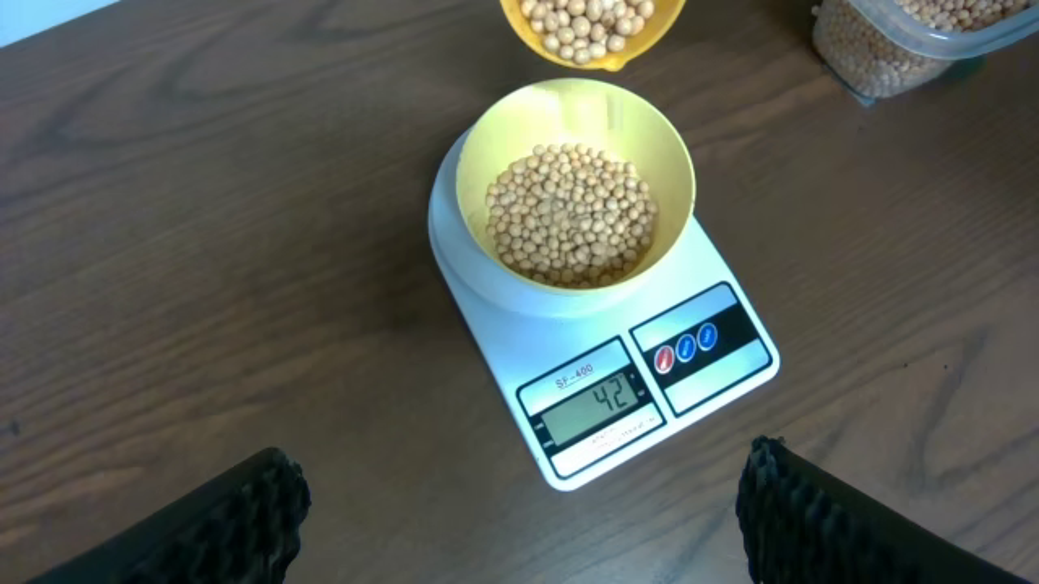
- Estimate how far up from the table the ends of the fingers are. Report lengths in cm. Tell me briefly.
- The tips are 21.4 centimeters up.
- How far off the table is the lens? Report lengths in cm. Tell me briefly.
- The camera is at 31.5 centimeters.
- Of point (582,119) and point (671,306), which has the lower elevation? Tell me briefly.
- Point (671,306) is lower.
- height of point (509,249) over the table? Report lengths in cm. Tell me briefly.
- It's 4.7 centimeters up.
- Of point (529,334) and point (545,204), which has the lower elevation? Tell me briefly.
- It's point (529,334).
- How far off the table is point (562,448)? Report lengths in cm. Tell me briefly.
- It's 1.7 centimeters up.
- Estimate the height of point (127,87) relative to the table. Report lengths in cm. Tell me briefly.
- It's 0.0 centimeters up.
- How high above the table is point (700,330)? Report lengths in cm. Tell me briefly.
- Its height is 2.0 centimeters.
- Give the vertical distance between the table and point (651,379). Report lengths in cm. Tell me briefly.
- It's 1.8 centimeters up.
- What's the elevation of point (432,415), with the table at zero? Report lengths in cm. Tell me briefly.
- It's 0.0 centimeters up.
